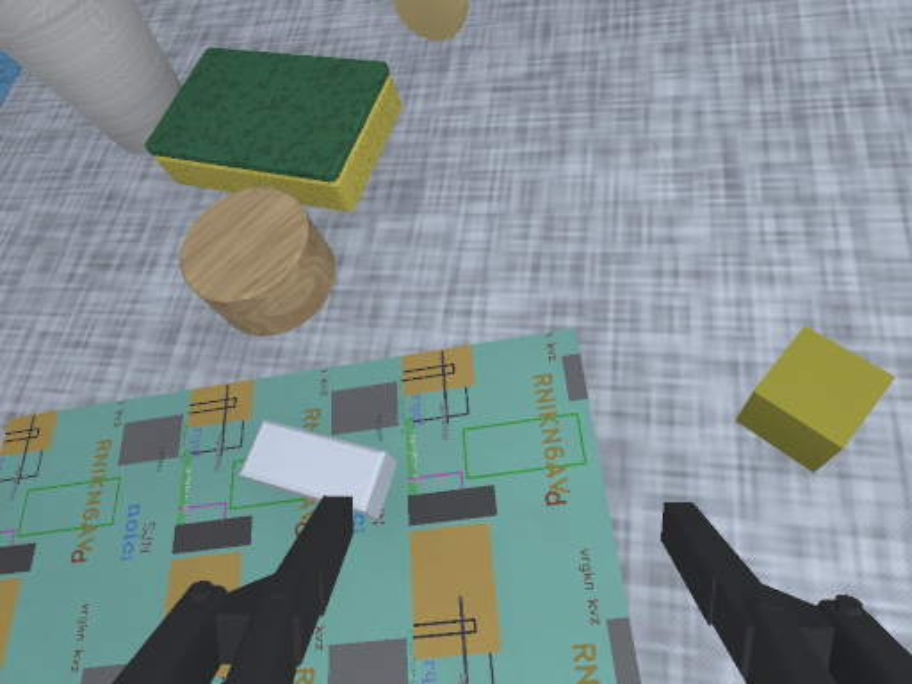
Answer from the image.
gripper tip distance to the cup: 279 mm
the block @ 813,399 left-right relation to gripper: right
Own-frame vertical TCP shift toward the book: down
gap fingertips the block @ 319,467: 62 mm
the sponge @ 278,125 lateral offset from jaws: 100 mm left
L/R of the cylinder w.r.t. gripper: left
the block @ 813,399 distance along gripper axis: 32 mm
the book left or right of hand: left
